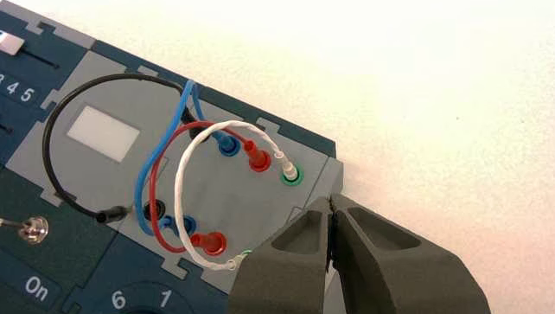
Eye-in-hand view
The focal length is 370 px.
In three-dimensional space, how far apart are the surface at <137, 4> and the grey socket panel at <225, 187>? I need it in cm. A rough figure will do. 23 cm
How far away from the viewer does the grey socket panel at <225, 187> sit? I need it in cm. A rough figure will do. 23 cm
Distance of the surface at <385, 237> from the lens? I need it in cm. A rough figure will do. 10 cm
Which lies at the greater depth: the surface at <503, 245> or the surface at <197, 313>? the surface at <503, 245>
So is the surface at <339, 181> further from the camera than 10 cm, would you say? (yes/no) yes
is the surface at <534, 104> closer than 10 cm to the camera
(yes/no) no
Using depth, how far is the surface at <503, 245> from the surface at <339, 181>? I need it in cm. A rough figure will do. 15 cm
Which one's nearer, the surface at <137, 4> or the surface at <165, 251>? the surface at <165, 251>
